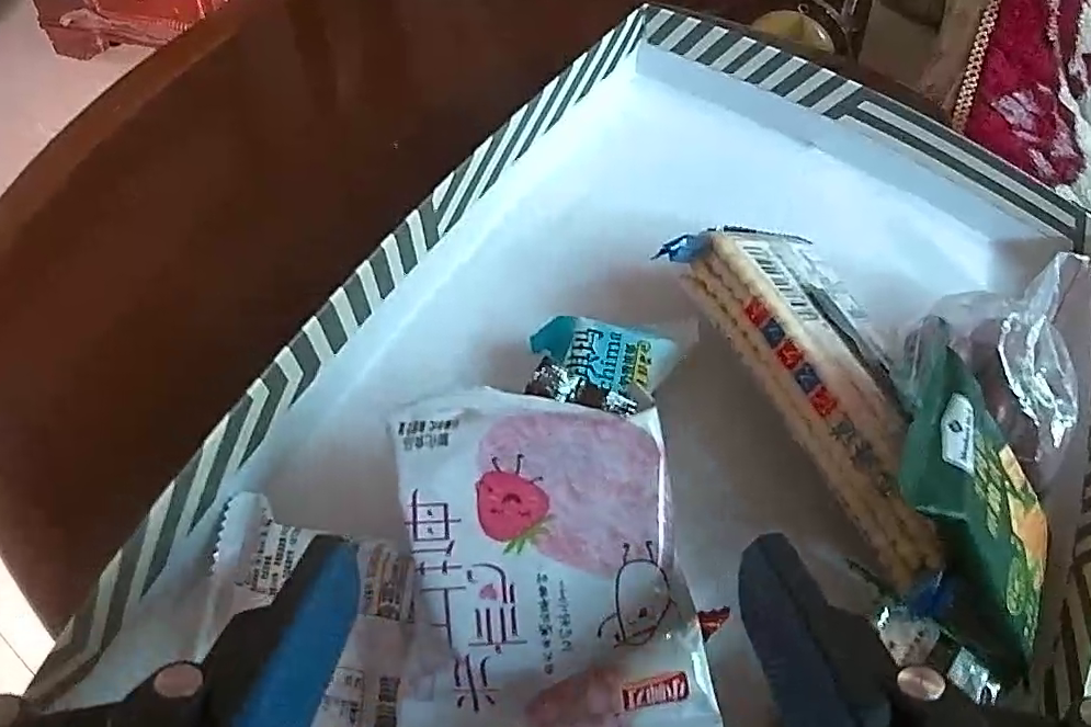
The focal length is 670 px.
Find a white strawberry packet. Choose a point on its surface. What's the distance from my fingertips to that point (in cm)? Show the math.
Where the fingertips would meet: pixel (545, 545), depth ≈ 13.1 cm
White strawberry packet: pixel (546, 569), depth ≈ 11.9 cm
Ahead = object depth - fingertip depth = 11.9 - 13.1 = -1.2 cm
Right of the fingertips ≈ 0.0 cm
Down from the fingertips ≈ 0.1 cm
Distance = √(ahead² + right² + down²) = √((-1.2)² + 0.0² + 0.1²) = 1.2 cm
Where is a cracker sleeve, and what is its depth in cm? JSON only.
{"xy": [830, 400], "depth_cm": 15.4}
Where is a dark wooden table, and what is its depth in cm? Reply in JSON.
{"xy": [173, 229], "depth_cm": 23.4}
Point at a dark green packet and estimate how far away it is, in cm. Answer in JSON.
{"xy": [985, 503], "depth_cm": 12.5}
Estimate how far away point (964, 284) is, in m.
0.219
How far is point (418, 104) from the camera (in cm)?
27.3
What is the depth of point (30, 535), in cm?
17.0
